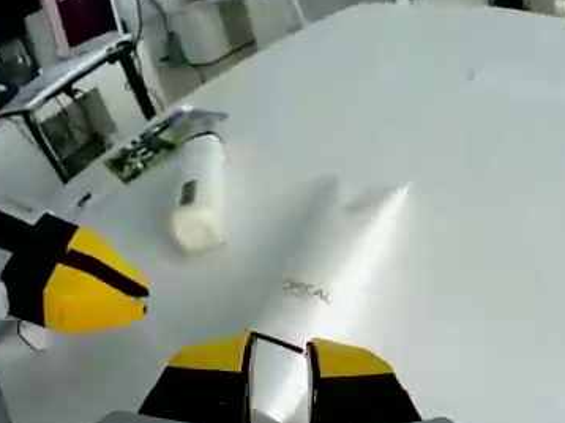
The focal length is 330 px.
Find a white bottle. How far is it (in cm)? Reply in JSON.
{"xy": [199, 212], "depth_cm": 22.6}
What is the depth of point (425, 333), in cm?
15.4
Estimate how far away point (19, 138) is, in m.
1.253
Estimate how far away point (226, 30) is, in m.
3.407
